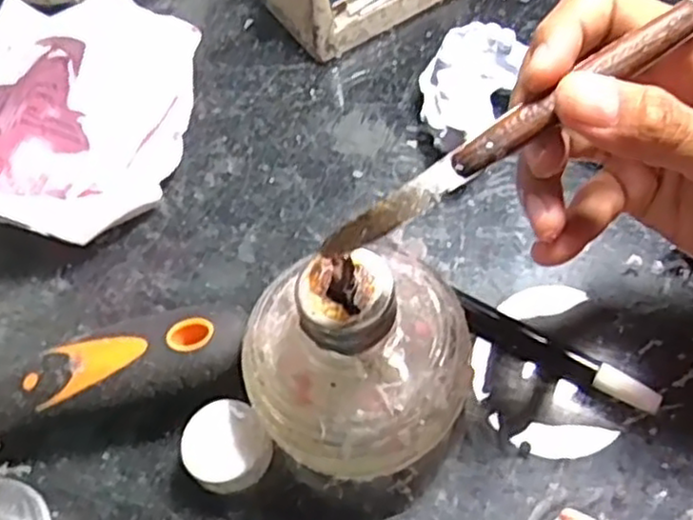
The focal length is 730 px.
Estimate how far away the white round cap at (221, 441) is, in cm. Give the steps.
Edge pixels: (225, 399), (225, 495)
True size ≈ 3.4 cm
Size in the image = 495 - 399 = 96 px
Depth = focal length × true size / size in the image = 730 × 3.4 / 96 = 25.9 cm
